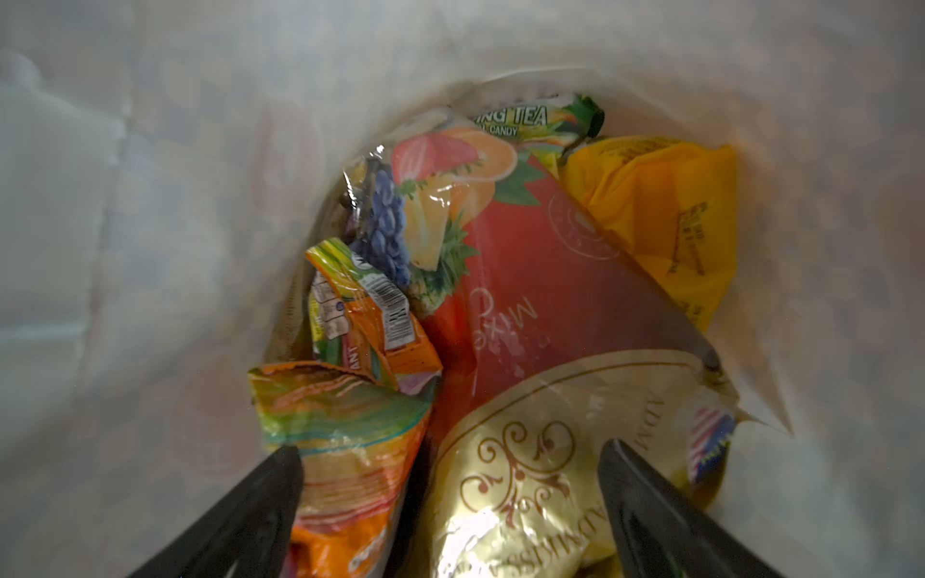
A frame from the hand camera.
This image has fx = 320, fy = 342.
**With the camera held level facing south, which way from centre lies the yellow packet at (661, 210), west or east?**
west

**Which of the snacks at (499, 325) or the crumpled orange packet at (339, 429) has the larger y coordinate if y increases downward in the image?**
the crumpled orange packet

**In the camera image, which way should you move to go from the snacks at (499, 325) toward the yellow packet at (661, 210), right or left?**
right

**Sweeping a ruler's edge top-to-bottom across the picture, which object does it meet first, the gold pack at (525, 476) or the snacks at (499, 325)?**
the snacks

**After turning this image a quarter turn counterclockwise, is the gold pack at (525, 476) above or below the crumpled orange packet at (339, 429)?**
above

